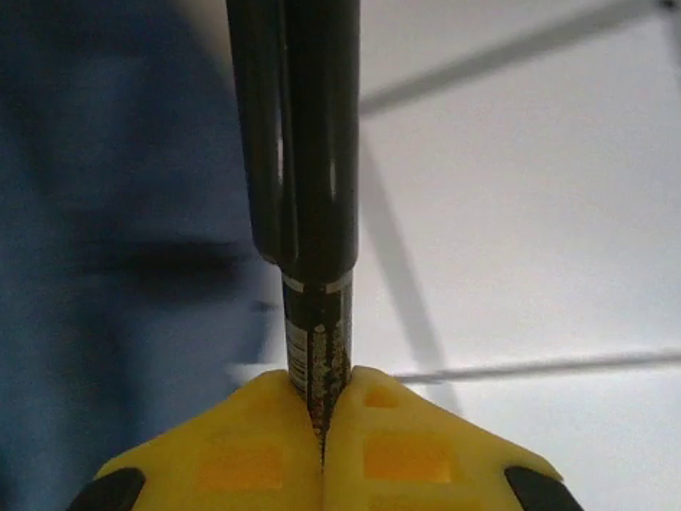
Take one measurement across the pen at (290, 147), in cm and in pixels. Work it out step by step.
Physical size ≈ 1.3 cm
Edges: (244, 147), (355, 147)
Size in the image = 355 - 244 = 111 px
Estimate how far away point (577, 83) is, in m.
0.16
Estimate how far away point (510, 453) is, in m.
0.07
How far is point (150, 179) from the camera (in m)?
0.18
